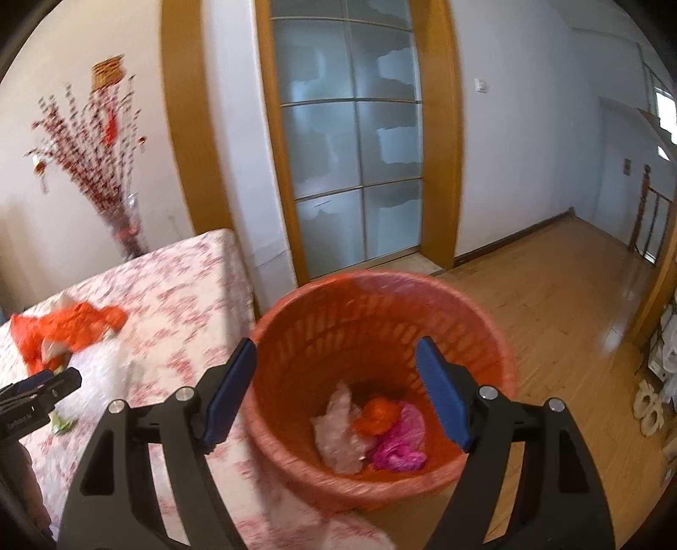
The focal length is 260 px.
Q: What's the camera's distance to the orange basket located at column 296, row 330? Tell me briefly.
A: About 332 mm from the camera.
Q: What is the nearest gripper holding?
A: Nothing visible
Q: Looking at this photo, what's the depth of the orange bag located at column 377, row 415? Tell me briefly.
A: 372 mm.
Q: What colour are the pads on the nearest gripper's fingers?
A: The pads are blue.
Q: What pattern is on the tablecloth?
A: It has a pinkish-red floral pattern on a pale background.
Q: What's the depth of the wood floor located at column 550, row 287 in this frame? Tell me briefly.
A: About 1353 mm from the camera.
